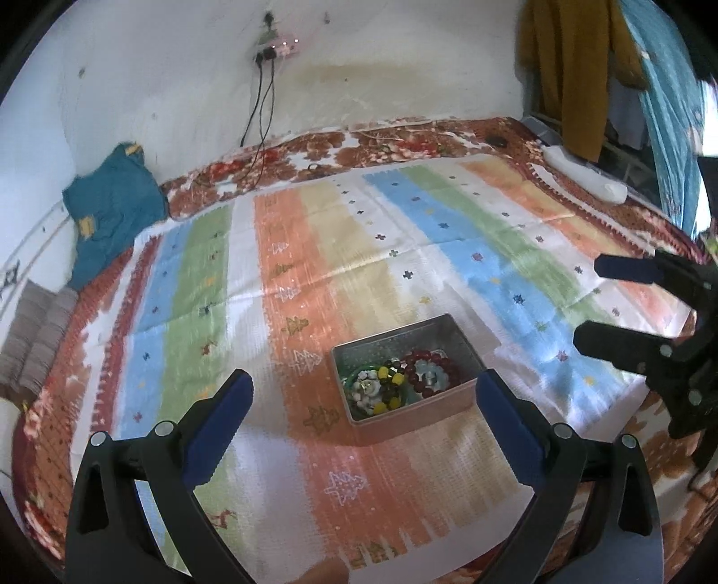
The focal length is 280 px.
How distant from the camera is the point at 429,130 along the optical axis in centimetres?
94.2

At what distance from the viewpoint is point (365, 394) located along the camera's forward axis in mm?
301

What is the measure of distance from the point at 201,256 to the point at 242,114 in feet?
2.159

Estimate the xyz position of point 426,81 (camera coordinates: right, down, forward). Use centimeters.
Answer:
(26.1, -90.2, 88.2)

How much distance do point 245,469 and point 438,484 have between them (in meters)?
0.202

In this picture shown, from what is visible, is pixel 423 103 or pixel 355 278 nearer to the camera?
pixel 355 278

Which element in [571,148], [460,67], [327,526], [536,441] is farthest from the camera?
[460,67]

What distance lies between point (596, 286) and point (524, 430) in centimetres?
52.5

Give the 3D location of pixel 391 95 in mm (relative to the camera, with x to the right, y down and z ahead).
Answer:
(113, -816, 904)

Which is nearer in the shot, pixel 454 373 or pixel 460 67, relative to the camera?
pixel 454 373

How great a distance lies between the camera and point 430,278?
17.18 inches

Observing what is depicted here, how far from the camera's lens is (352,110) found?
91.3 centimetres

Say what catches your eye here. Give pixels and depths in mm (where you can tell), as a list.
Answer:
- teal garment (112, 202)
- dark red bead bracelet (433, 366)
- grey metal box (457, 335): 289 mm
- floral bedspread (404, 143): 891 mm
- striped cloth (287, 251): 513 mm

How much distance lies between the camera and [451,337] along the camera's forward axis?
12.05 inches

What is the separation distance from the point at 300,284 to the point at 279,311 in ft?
0.211

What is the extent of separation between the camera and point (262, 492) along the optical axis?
218mm

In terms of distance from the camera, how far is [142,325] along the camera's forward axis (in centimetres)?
39.7

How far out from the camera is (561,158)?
30.96 inches
